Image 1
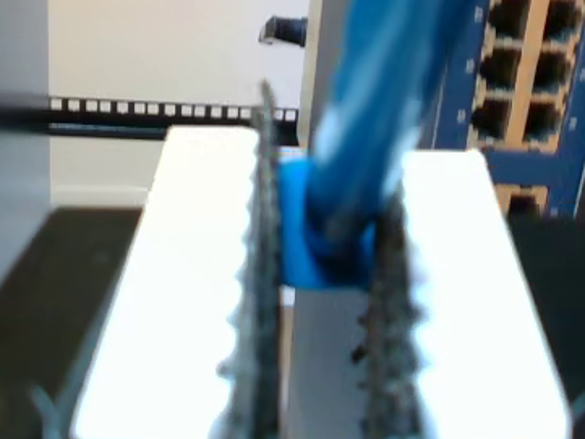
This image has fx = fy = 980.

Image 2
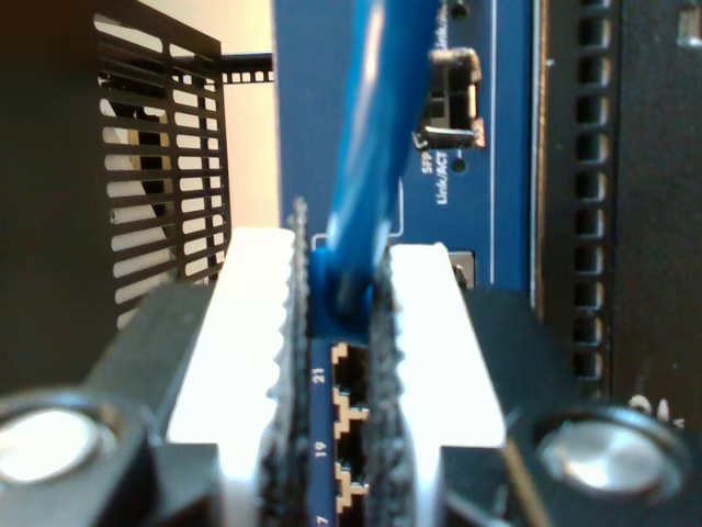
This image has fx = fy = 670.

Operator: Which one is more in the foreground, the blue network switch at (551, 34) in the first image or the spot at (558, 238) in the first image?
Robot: The spot at (558, 238) in the first image.
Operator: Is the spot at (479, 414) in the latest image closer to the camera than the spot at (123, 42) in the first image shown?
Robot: Yes.
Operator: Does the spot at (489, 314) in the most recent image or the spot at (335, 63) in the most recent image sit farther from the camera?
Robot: The spot at (335, 63) in the most recent image.
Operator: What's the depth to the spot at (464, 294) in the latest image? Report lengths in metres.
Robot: 0.09 m.
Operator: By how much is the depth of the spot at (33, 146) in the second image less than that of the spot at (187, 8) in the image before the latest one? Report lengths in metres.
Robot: 2.56 m.
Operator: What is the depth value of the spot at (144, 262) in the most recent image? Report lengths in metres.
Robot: 0.40 m.
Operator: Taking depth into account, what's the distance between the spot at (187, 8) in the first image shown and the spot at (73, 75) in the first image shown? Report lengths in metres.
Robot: 0.39 m.
